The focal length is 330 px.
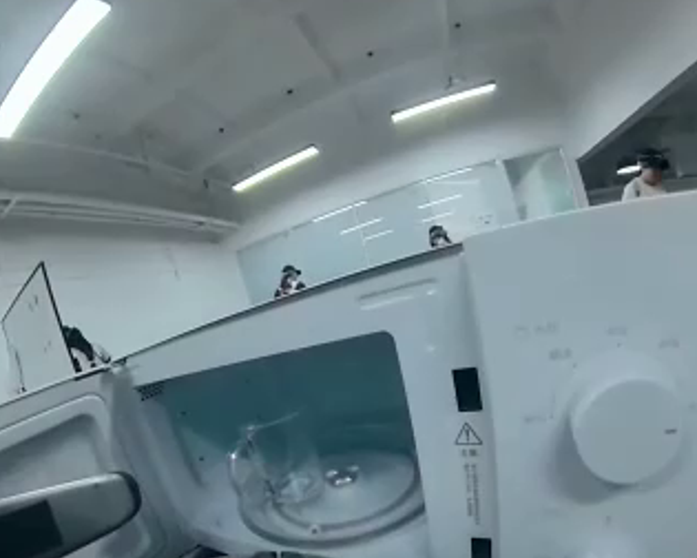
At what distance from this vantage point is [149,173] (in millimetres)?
4103

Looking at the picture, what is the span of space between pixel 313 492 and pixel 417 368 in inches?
9.11

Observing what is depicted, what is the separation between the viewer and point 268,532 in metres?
0.243

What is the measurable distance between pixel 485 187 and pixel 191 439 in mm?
5288

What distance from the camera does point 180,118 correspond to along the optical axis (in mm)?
3969

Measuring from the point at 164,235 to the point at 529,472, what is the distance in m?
5.132

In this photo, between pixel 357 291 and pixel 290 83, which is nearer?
pixel 357 291

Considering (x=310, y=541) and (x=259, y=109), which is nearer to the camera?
(x=310, y=541)

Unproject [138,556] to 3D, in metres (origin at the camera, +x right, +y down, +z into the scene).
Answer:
(-0.214, 0.277, 0.217)

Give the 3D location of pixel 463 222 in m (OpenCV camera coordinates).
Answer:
(1.622, -0.832, 4.958)

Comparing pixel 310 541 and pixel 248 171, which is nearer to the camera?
pixel 310 541

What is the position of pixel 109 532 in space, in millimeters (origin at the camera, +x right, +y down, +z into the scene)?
(-95, 97, 84)

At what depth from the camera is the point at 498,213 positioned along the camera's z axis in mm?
4868

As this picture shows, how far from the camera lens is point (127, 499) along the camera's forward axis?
9.9cm

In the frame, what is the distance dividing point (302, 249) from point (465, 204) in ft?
8.264

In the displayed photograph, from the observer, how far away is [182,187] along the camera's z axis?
4.681 metres

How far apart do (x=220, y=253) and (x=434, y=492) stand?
18.996ft

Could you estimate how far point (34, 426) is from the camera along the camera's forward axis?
193 millimetres

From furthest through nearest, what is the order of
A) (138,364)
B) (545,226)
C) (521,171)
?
(521,171), (138,364), (545,226)

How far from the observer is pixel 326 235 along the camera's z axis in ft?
17.743

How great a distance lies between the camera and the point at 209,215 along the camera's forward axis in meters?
5.055

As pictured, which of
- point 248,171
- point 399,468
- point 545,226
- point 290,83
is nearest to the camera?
point 545,226

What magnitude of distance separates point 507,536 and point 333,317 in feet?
0.456
